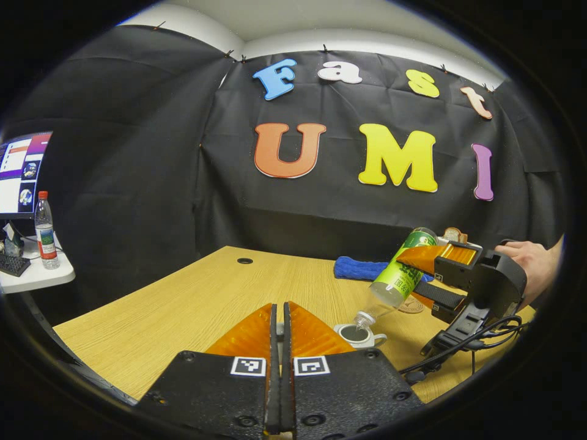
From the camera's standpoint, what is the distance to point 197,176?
2.734 ft

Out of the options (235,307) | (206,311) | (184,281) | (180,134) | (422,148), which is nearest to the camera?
(206,311)

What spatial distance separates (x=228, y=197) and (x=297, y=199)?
30.9cm

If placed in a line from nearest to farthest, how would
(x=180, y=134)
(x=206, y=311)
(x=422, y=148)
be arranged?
(x=206, y=311)
(x=422, y=148)
(x=180, y=134)

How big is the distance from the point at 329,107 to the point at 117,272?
124.8 centimetres

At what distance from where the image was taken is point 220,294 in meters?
0.381

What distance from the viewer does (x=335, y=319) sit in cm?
33.0

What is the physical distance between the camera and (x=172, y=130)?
67.7 cm

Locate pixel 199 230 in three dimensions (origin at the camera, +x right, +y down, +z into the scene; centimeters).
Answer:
(-44.1, 5.2, 84.4)

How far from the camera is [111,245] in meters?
0.515

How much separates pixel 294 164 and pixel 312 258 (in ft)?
1.454

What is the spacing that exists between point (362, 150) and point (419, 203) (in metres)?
0.331

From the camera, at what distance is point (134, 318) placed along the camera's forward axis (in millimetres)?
206

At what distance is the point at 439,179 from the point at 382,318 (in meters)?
0.654

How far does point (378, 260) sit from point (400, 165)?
0.435m

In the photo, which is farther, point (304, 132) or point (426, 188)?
point (304, 132)

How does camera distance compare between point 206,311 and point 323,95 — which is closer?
point 206,311

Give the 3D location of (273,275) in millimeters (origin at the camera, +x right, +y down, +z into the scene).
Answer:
(-56, 181, 540)

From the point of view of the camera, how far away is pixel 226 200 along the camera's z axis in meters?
0.838

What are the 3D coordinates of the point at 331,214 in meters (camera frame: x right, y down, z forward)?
(0.142, -0.025, 0.727)

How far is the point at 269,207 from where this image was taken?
0.784 meters

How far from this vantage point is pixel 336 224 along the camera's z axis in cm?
72.3

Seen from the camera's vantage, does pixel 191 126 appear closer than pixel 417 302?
No
